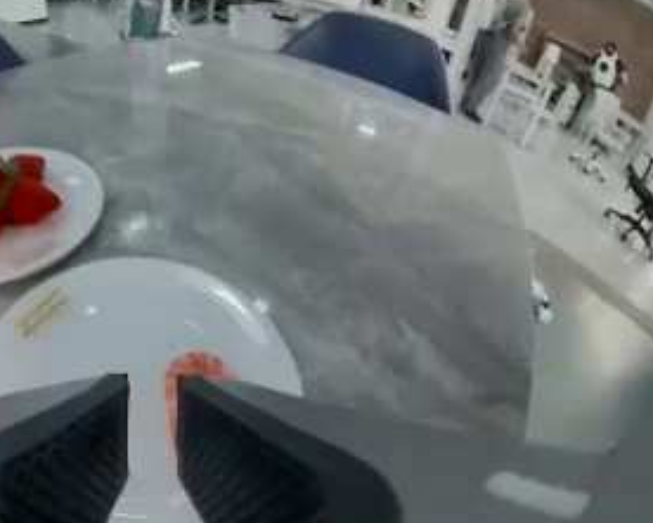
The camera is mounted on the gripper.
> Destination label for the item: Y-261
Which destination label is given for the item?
Y-261
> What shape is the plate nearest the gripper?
The plate is round.
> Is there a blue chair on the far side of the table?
Yes, a blue chair back is visible beyond the table.
> Estimate the camera's range to the spot at (173, 493).
Looking through the camera, the spot at (173, 493) is about 0.129 meters away.
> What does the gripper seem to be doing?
It seems to be picking up or placing a pinkish-orange item at a white plate.
> Seen from the camera, which is farther off, the spot at (467, 204) or the plate at (95, 315)?
In this photo, of the spot at (467, 204) and the plate at (95, 315), the more distant one is the spot at (467, 204).
